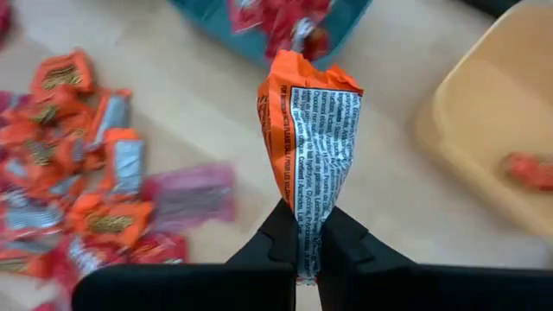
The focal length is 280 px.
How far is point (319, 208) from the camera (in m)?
0.084
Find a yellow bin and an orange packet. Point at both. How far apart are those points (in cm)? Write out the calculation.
Yellow bin: at (485, 119), depth ≈ 29.2 cm
Orange packet: at (66, 69), depth ≈ 30.4 cm
Offset across the image ≈ 45.4 cm
Depth offset = 30.4 − 29.2 = 1.2 cm
Distance = √(offset across the image² + depth offset²) = √(45.4² + 1.2²) = 45.4 cm
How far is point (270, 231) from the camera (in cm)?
7.4
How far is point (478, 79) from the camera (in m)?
0.297
